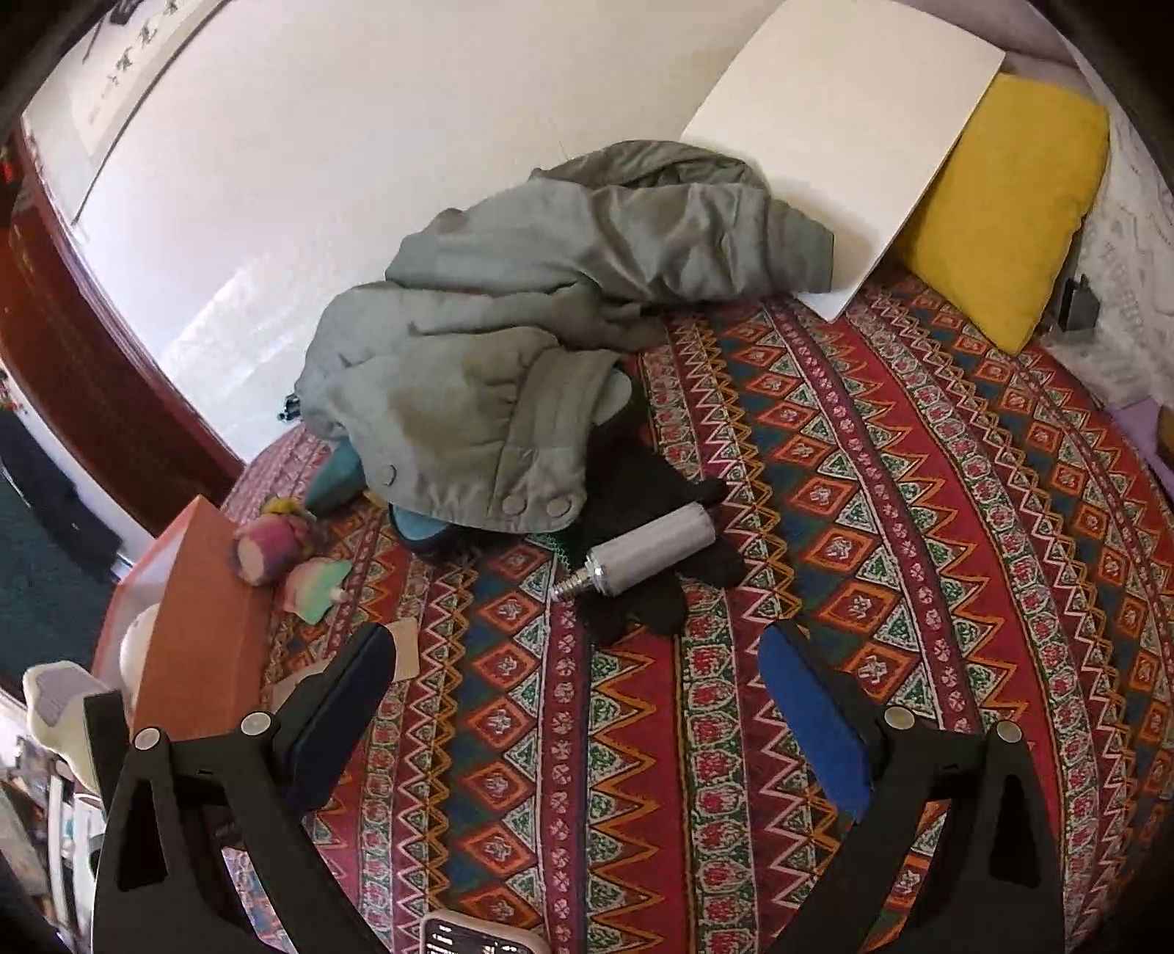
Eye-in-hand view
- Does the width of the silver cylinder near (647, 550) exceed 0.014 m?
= Yes.
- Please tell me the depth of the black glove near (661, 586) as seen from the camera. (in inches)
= 12.0
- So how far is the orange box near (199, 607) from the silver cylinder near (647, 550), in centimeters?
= 39.4
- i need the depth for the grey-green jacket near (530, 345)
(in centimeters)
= 41.1
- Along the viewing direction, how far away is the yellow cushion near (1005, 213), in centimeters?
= 30.3
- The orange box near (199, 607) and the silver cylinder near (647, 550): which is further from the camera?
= orange box
